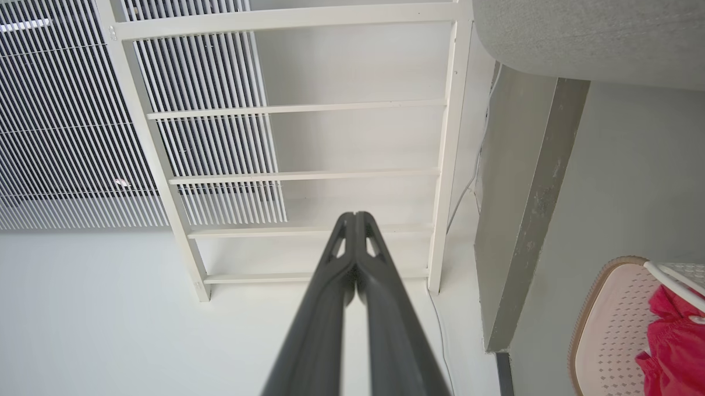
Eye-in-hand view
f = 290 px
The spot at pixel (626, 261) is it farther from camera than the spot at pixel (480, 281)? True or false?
False.

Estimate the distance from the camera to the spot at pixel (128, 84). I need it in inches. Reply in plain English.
The z-distance from the camera to the spot at pixel (128, 84) is 28.1 inches.

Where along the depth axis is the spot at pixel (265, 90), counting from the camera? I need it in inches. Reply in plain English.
The spot at pixel (265, 90) has a depth from the camera of 30.4 inches.

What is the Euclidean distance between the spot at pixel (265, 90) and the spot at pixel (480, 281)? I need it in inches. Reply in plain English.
The vector from the spot at pixel (265, 90) to the spot at pixel (480, 281) has a length of 37.4 inches.

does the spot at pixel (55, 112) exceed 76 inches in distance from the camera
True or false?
False.

